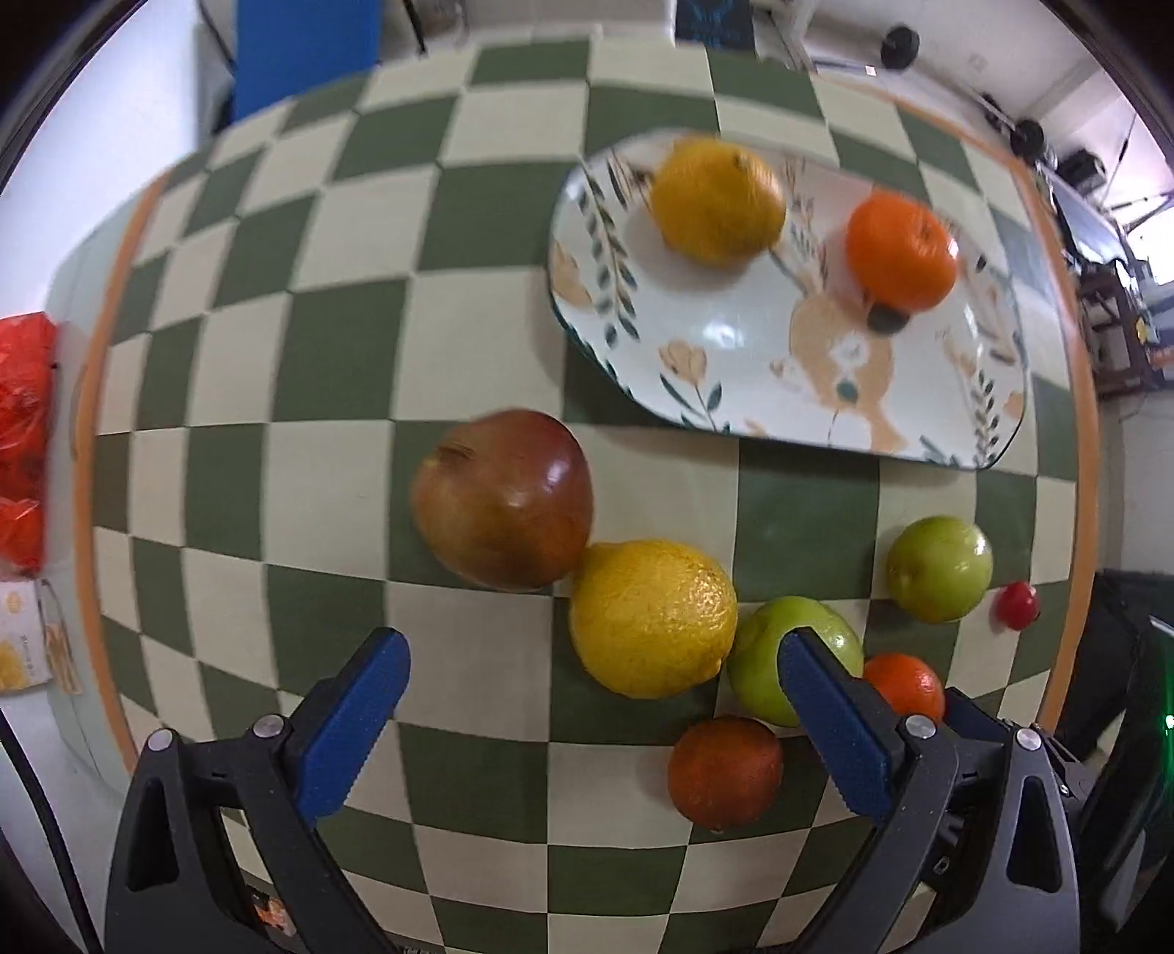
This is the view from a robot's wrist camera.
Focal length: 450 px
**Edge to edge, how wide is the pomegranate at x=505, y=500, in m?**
About 0.062 m.

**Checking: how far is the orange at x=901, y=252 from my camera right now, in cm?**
About 14.2 cm.

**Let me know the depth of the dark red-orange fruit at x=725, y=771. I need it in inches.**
Its depth is about 5.9 in.

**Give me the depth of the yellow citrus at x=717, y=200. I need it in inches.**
Looks like 5.5 in.

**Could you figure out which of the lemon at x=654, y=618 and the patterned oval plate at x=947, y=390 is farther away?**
The patterned oval plate is farther.

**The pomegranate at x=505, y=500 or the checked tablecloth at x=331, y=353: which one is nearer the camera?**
The pomegranate is the nearer one.

